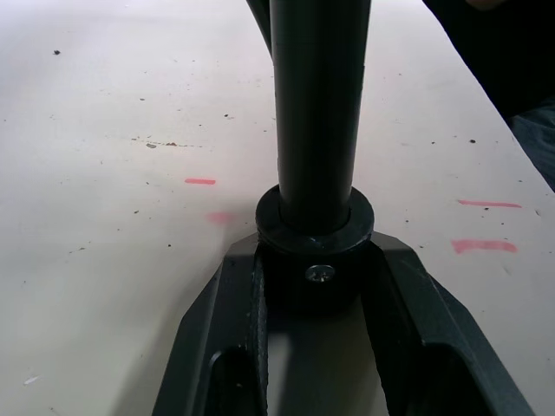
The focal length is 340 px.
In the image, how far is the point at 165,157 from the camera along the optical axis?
131mm

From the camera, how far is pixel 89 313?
0.089 metres

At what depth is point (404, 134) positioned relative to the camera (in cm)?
14.5

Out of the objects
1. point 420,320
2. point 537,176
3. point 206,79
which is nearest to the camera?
point 420,320

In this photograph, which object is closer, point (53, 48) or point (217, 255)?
point (217, 255)

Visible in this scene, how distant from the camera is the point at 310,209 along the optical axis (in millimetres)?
73

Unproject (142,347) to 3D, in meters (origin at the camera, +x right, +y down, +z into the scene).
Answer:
(-0.033, 0.034, 0.083)

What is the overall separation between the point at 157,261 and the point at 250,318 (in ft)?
0.162

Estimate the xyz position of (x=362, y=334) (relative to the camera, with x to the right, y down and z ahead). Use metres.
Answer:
(0.022, 0.032, 0.088)

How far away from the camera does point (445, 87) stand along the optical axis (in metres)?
0.174

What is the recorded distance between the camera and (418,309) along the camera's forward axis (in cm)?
6.3

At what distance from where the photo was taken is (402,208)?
0.380ft

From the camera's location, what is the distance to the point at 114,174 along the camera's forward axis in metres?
0.124

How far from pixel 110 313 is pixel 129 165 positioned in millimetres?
60

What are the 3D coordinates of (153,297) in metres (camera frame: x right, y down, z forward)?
(-0.033, 0.024, 0.092)

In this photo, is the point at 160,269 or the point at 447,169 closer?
the point at 160,269

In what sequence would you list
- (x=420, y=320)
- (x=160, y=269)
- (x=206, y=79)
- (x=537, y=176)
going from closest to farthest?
(x=420, y=320) → (x=160, y=269) → (x=537, y=176) → (x=206, y=79)

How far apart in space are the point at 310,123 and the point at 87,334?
7.5 centimetres

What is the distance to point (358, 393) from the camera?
7.8 cm

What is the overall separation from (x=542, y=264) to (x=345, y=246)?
0.234 feet

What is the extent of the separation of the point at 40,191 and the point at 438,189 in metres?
0.138

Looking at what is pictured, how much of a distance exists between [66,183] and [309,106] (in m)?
0.099
